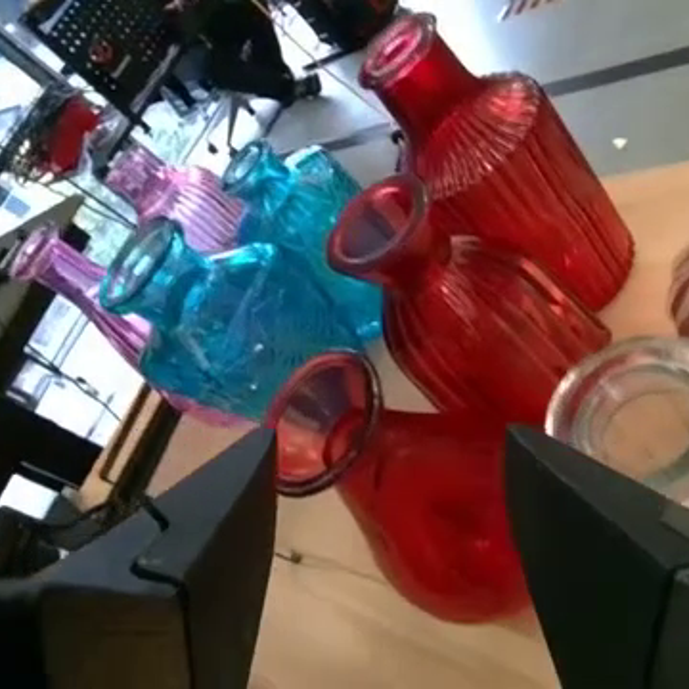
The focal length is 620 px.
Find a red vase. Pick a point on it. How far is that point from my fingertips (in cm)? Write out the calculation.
Where the fingertips would meet: at (395, 451), depth ≈ 10.9 cm
Red vase: at (412, 466), depth ≈ 18.0 cm
Forward = object depth - fingertip depth = 18.0 - 10.9 = 7.1 cm
Right of the fingertips ≈ 1.2 cm
Down from the fingertips ≈ 1.6 cm
Total distance = √(forward² + right² + down²) = √(7.1² + 1.2² + 1.6²) = 7.4 cm
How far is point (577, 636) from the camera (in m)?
0.080
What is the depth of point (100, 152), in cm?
223.5
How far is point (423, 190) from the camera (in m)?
0.177
